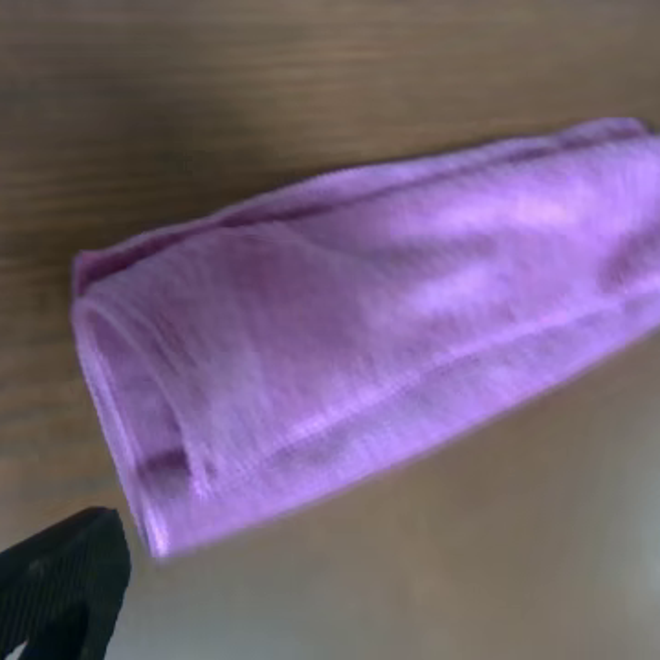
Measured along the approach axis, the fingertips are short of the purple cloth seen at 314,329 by 11.1 centimetres.
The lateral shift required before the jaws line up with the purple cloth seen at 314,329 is 2.7 centimetres to the left.
